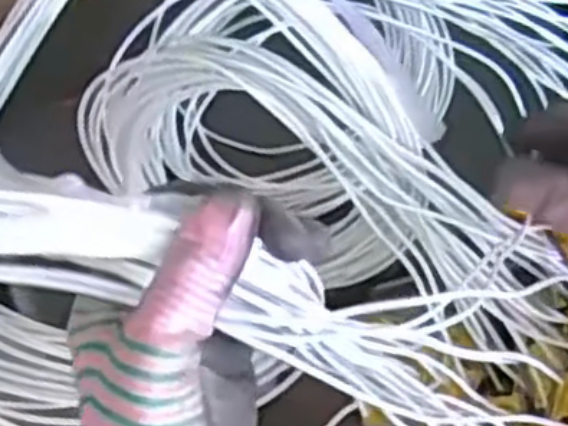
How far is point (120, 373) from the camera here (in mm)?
303

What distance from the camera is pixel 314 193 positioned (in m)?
0.59

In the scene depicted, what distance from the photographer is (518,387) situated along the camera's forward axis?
1.548 feet

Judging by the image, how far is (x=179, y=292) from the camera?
29.9cm

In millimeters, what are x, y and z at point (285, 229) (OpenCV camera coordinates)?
(1, 6, 339)

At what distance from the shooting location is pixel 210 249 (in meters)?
0.30

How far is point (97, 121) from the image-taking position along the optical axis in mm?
542

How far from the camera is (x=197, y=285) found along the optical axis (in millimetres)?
300

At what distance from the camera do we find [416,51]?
0.61m

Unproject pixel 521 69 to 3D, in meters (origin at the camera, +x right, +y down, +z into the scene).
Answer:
(0.154, -0.093, 0.598)

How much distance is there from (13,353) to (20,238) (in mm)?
158

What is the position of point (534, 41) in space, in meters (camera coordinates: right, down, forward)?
(0.165, -0.114, 0.607)

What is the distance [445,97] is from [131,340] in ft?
1.16

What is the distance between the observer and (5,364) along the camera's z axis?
1.457 ft
